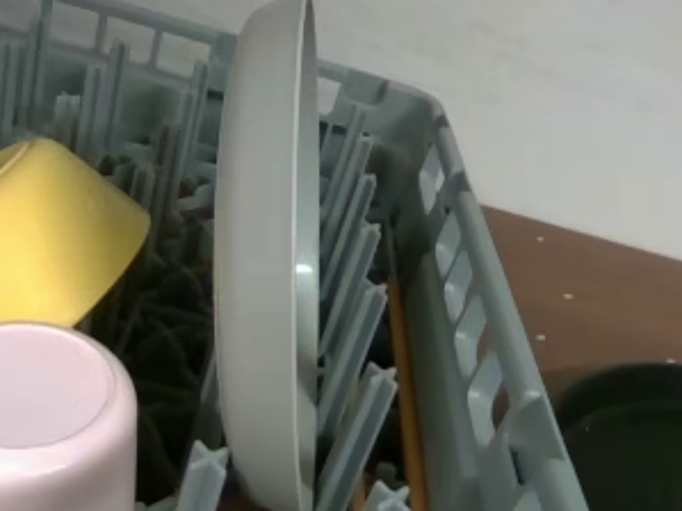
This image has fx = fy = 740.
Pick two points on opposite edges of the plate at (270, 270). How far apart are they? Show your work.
Physical size ~ 15.9 cm
Edges: (266, 5), (266, 507)
Size in pixels = 507 - 5 = 502 px
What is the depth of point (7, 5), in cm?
50.8
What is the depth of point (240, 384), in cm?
20.1
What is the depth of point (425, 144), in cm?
50.0
